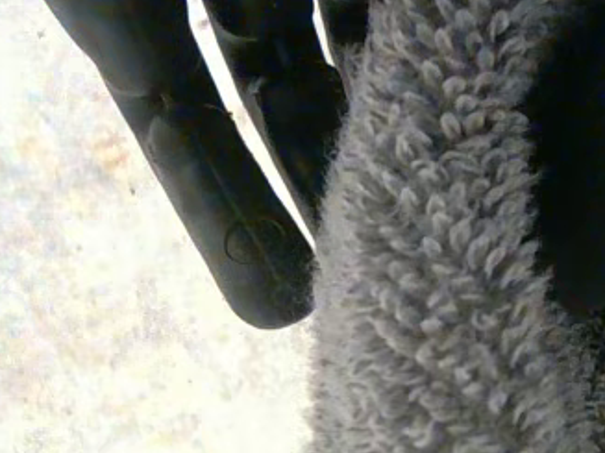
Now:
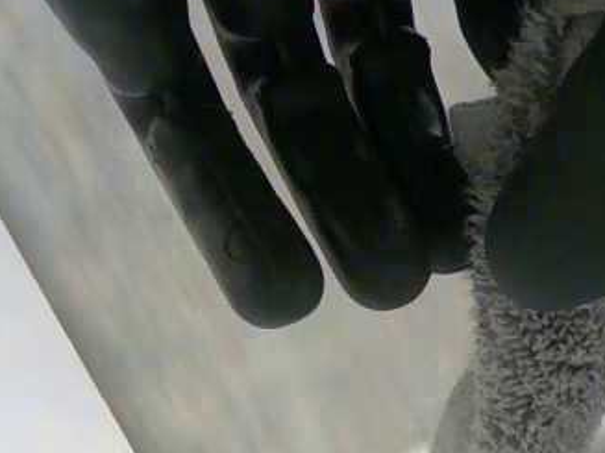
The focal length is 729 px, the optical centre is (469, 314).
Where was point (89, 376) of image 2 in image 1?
out of view
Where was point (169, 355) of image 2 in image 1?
out of view
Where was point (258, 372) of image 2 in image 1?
out of view
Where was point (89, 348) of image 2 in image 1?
out of view
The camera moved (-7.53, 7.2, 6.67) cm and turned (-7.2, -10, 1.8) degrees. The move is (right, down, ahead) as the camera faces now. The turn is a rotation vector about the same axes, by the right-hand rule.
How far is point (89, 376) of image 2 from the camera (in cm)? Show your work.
Same point in image 1: out of view, so can't triangulate
Depth by eye: about 62.0 cm
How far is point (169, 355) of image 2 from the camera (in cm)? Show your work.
Same point in image 1: out of view, so can't triangulate
Depth by eye: about 62.6 cm
